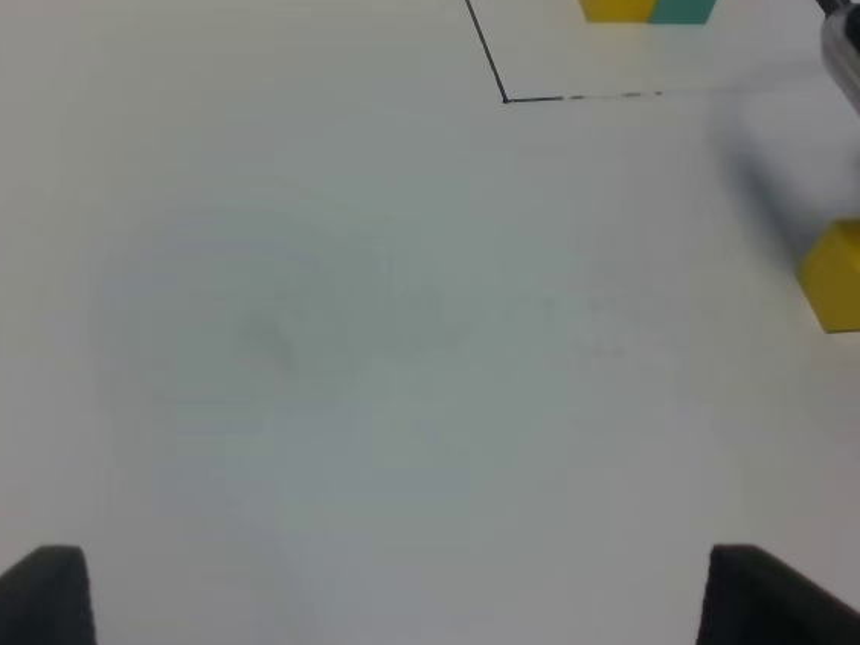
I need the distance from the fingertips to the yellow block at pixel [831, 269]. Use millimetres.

378 millimetres.

